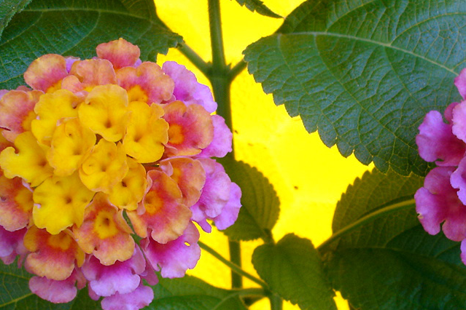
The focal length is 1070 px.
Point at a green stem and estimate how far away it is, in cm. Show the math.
Pixel: (369, 217)
Opposite edges: (318, 247), (411, 196)
Apparent size = sqrt((411 - 318)^2 + (247 - 196)^2) = 106 px
Actual size ≈ 1.6 cm
Depth = focal length * actual size / apparent size = 1070 * 1.6 / 106 = 16.2 cm
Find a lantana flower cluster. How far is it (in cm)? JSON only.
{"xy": [101, 175], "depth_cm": 12.7}
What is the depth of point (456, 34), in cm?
14.9
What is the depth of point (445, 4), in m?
0.150
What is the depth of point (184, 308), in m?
0.158
